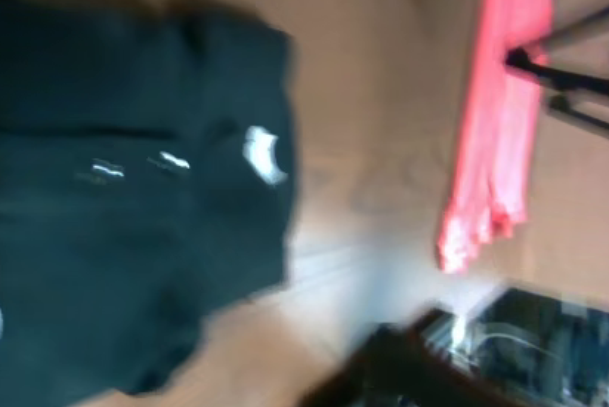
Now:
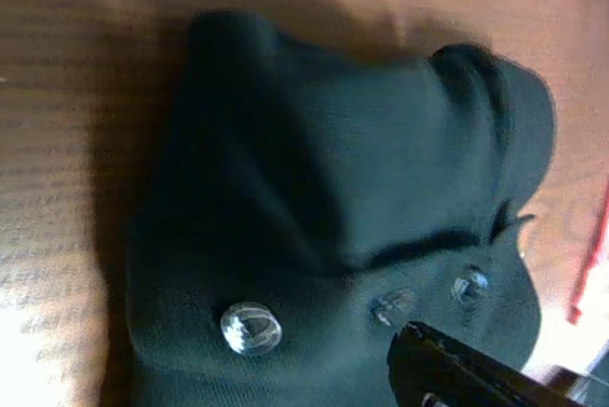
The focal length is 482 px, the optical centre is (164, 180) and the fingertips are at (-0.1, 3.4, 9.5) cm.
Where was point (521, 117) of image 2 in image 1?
[229, 55]
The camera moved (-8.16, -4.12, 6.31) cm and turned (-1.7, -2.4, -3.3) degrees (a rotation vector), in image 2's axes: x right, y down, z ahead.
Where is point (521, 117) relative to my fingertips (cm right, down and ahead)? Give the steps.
In image 1: (229, 55)
Lens distortion: small
Corrected for the turn = (229, 55) rotated by (1.7, 2.4, 3.3) degrees = (258, 43)
Shift in x = 258 - 521 = -263 px
Pixels from centre = 258 - 164 = 94 px
Depth = (focal length * move right - pixels from centre * move ahead) / shift = (482 * (-8.16) - 94 * 6.31) / (-263) = (-3933.12 - 593.14) / (-263) = -4526.26 / (-263) = 17.2 cm
Right of the camera: about 12.9 cm
Down from the camera: about -2.3 cm
From the fingertips = (right, down, depth) - fingertips = (12.9, -2.3, 17.2) - (-0.1, 3.4, 9.5) = (13.0, -5.7, 7.7) cm
Would the fingertips close on that exact spot? no
